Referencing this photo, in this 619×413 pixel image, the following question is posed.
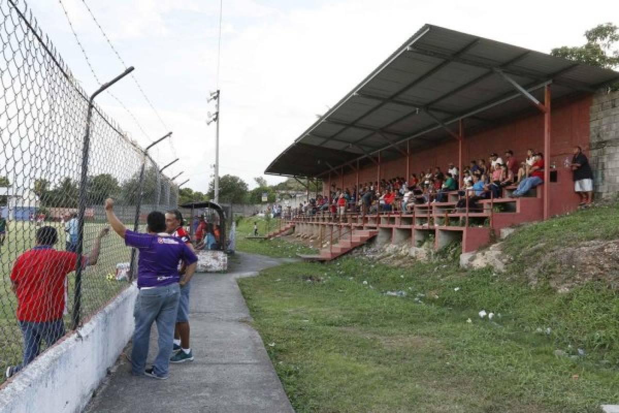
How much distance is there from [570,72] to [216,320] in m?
9.22

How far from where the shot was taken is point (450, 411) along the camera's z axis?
3.89 metres

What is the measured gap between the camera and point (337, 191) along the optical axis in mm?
27672

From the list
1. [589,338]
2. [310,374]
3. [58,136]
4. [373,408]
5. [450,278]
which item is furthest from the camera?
[450,278]

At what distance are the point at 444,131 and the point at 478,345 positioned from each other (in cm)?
1231

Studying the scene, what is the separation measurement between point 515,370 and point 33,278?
455 cm

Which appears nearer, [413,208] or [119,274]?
[119,274]

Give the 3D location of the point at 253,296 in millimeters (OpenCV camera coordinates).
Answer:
(-1135, 1815, 9594)

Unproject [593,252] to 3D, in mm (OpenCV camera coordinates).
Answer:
(4287, 696, 7129)

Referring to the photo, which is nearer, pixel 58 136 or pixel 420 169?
pixel 58 136

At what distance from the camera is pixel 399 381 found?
4578 mm

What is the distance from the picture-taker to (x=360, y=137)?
64.0 feet

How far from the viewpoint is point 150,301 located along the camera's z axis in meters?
4.42

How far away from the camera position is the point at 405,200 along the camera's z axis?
14.9 meters

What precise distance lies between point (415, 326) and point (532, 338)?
1549 mm

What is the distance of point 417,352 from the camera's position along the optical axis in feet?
18.1

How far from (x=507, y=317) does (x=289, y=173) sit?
24250 mm

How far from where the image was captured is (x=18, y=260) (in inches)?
135

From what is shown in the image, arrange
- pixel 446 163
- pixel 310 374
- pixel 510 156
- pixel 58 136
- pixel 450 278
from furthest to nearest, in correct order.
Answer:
pixel 446 163 > pixel 510 156 > pixel 450 278 > pixel 310 374 > pixel 58 136

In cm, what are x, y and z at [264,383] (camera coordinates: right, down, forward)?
(-41, 161, 431)

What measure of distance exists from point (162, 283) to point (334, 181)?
86.5 feet

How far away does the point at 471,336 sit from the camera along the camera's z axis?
6129mm

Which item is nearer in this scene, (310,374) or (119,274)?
(310,374)
